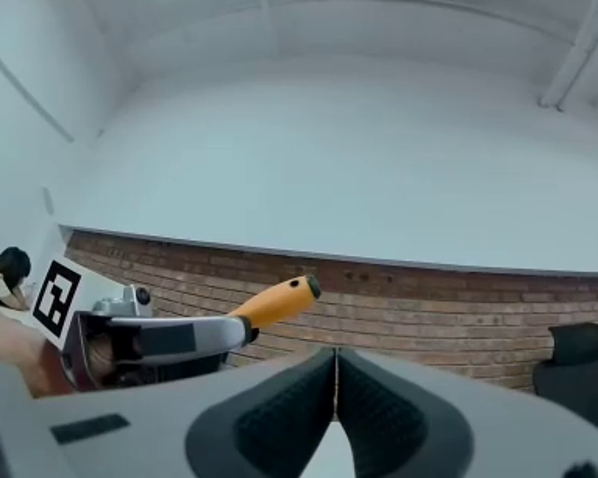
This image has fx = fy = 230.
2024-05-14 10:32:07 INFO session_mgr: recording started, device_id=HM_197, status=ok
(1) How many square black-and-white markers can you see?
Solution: Just one
(2) What's the camera depth reading for the point at [210, 272]? Answer in centimetres.
Solution: 126.7 centimeters.
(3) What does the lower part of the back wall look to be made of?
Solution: Brick
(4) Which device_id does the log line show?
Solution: The log line shows device_id HM_197.
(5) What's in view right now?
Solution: A second gripper holding a tool by its yellow-orange handle, a black-and-white marker, a person's arm, part of someone with dark hair, a dark chair, and a wall behind them.
(6) Work out whether the spot @ [275, 297] or the point at [341, 172] is the more distant one.
Solution: The point at [341, 172].
(7) Which has the lower depth value, the point at [448, 135] or the point at [478, 324]?
Solution: The point at [478, 324].
